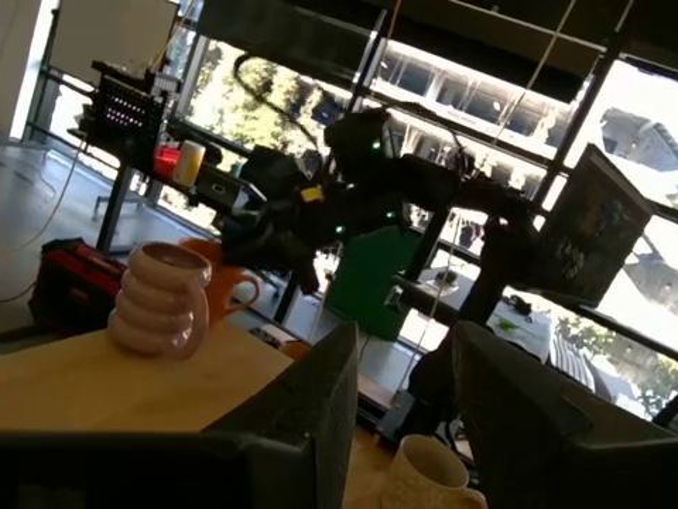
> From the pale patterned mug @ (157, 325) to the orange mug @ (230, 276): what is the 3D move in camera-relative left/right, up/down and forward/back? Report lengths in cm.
right by 6.4, up by 5.2, forward by 6.1
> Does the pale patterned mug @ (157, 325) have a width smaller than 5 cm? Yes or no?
no
